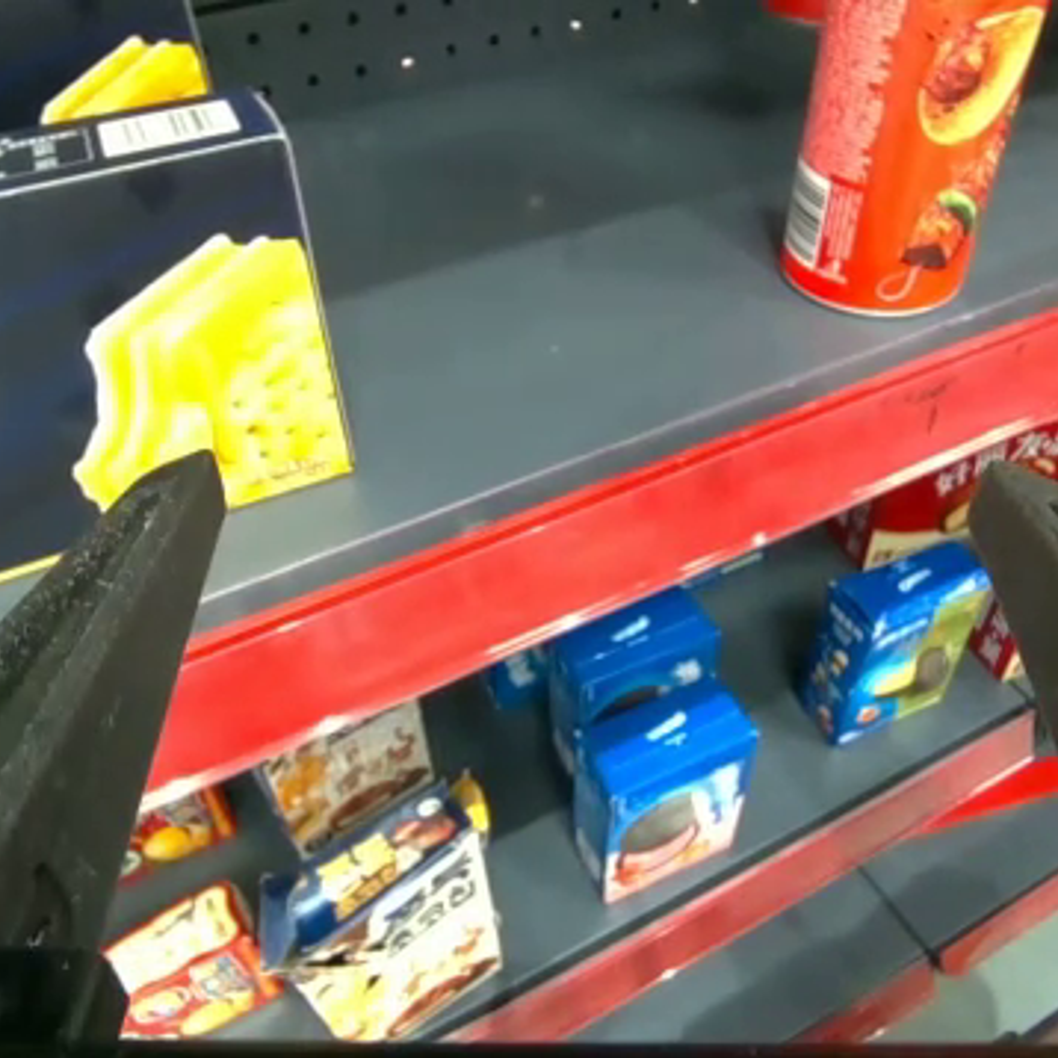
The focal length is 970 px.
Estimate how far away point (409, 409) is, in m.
0.309
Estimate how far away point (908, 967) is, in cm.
84.4
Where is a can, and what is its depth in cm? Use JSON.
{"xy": [923, 60], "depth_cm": 28.3}
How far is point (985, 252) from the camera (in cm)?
36.4
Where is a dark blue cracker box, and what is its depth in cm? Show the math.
Position in the image: (669, 752)
Edges: (577, 825), (754, 742)
Size in pixels = √((754 - 577)² + (825 - 742)²) = 195 px
True size ≈ 11.4 cm
Depth = focal length · true size / size in pixels = 970 · 11.4 / 195 = 56.7 cm
